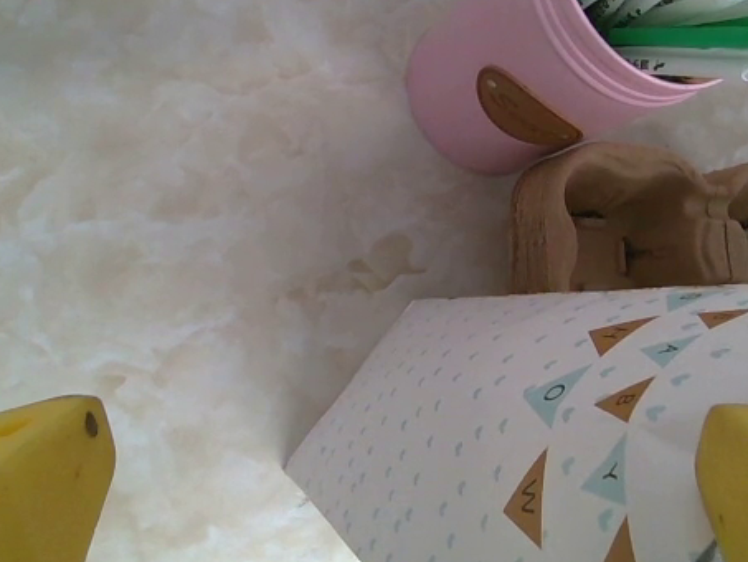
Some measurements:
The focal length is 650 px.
the smooth pink cup z distance from camera = 27.9 cm
pre-approach end effector alignment for the smooth pink cup = right: 4.9 cm and up: 0.6 cm
